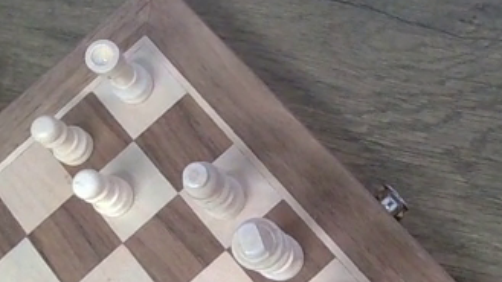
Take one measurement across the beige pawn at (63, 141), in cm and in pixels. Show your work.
Real size ≈ 2.8 cm
Edges: (31, 125), (91, 155)
Apparent size = √((91 - 31)² + (155 - 125)²) = 67 px
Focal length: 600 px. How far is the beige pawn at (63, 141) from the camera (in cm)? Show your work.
Distance = focal length · real size / apparent size = 600 · 2.8 / 67 = 25.1 cm
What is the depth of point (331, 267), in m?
0.225
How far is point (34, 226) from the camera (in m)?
0.247
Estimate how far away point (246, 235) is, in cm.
17.6
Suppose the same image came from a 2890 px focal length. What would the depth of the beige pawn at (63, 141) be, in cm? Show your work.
Distance = focal length · real size / apparent size = 2890 · 2.8 / 67 = 120.8 cm
